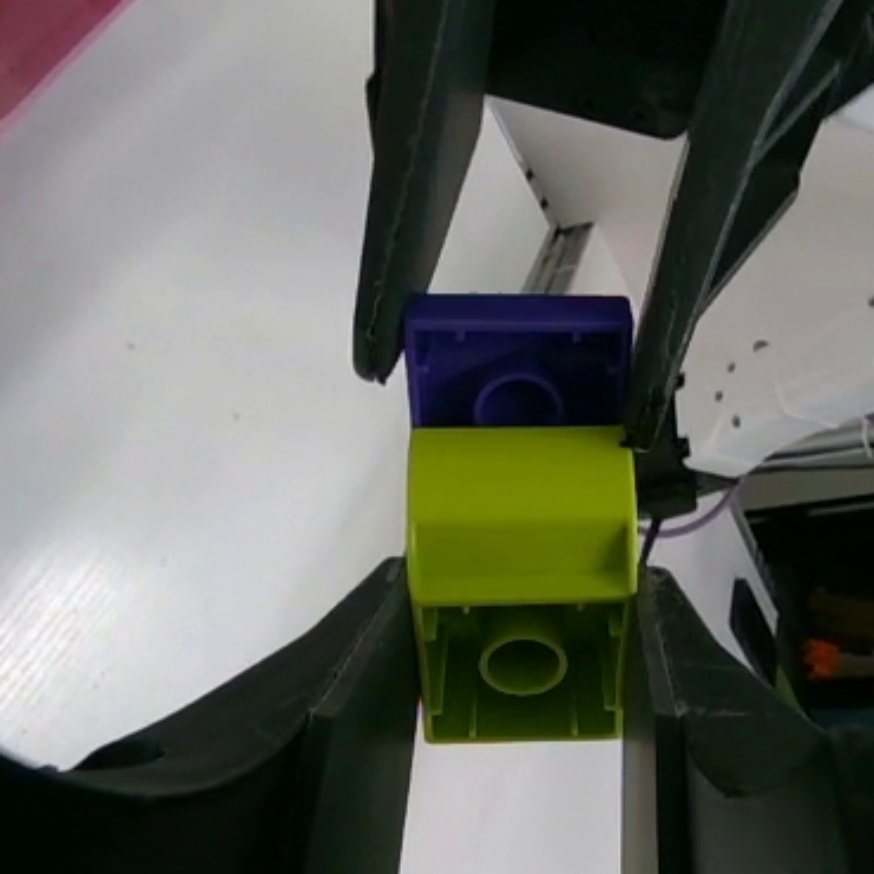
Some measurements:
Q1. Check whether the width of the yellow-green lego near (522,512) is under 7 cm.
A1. Yes.

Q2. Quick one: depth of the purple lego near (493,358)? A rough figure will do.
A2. Approximately 13 cm.

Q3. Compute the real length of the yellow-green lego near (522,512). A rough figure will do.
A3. 5 cm, roughly.

